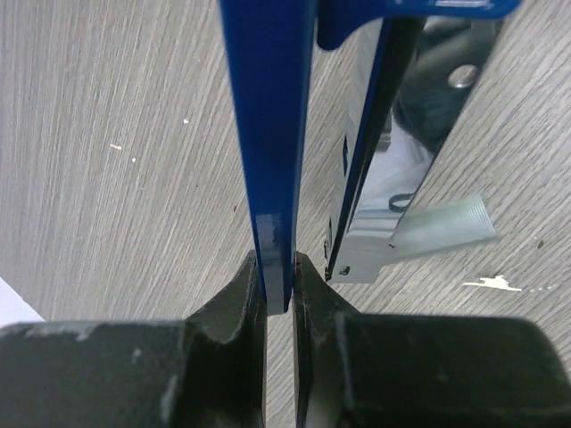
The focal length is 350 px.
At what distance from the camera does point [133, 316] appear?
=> 29.5 cm
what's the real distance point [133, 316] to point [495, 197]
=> 27.9 cm
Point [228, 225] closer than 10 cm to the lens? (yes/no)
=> no
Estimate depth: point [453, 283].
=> 17.1 cm
